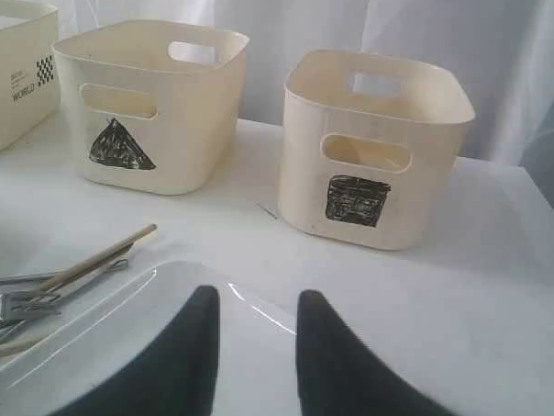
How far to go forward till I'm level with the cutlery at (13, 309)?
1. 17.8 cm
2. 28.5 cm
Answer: 1
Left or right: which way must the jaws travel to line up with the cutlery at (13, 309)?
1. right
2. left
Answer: 2
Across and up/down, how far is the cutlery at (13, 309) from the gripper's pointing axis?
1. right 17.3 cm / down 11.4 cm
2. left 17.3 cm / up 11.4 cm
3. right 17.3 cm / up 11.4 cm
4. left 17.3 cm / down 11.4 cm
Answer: 4
